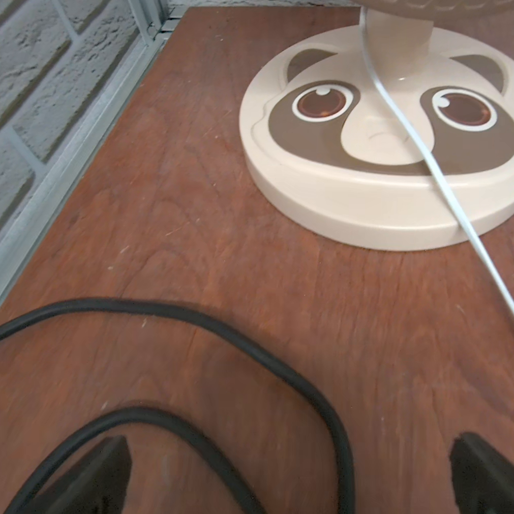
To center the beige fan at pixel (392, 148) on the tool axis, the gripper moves 2 inches right and 2 inches up.
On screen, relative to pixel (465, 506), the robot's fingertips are higher.
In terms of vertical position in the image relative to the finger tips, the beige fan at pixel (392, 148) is further up.
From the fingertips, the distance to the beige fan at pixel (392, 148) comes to 7 inches.
